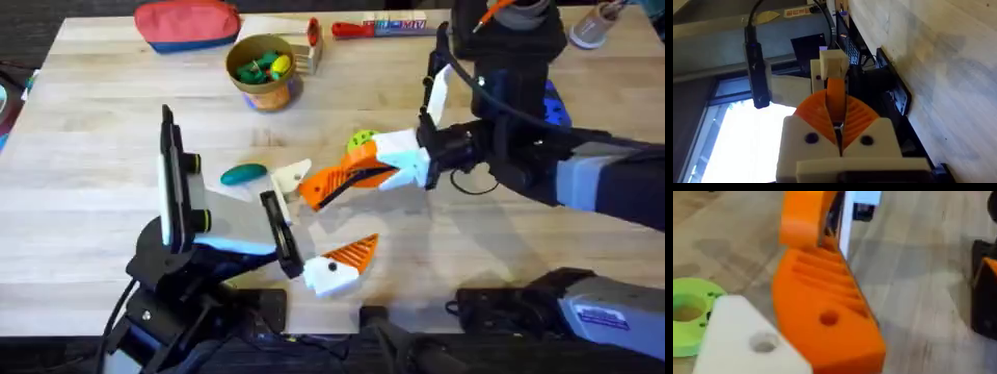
How far is the white holder at (743, 353) from me, looking through this camera? Answer in centimeters.
11.0
Check whether the distance from the camera to pixel (880, 253) is below 30 centimeters. (yes/no)
no
Estimate the real-world distance between pixel (708, 230) and pixel (730, 261). Answer in centimeters.
7.1
In the actual world, pixel (894, 373) is how far from the white holder at (743, 353)? Answer in centimeters.
27.3
